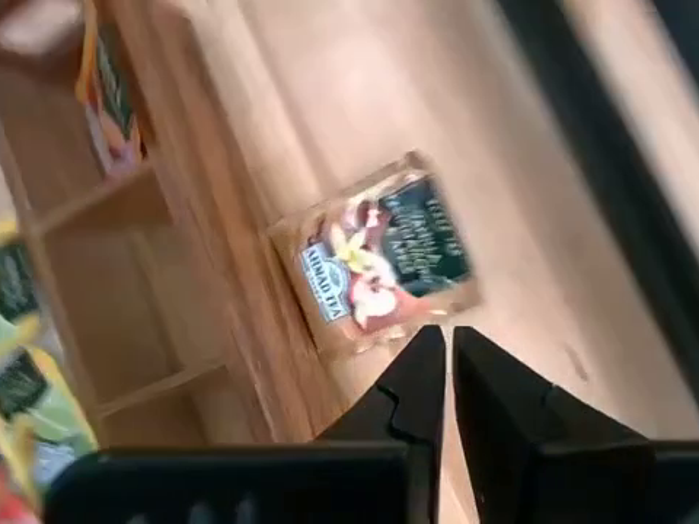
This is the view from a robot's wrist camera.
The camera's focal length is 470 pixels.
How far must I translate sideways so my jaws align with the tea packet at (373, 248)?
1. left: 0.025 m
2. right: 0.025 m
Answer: 1
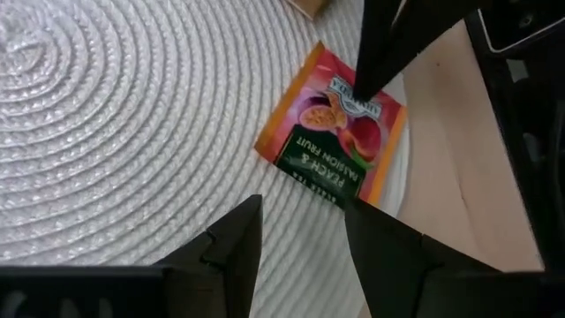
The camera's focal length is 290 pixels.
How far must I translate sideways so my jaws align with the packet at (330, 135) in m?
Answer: right: 0.013 m
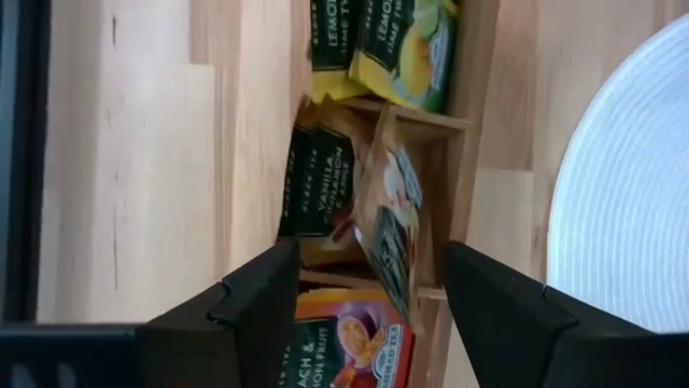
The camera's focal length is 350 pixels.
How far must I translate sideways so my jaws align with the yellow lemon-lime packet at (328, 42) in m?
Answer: left: 0.017 m
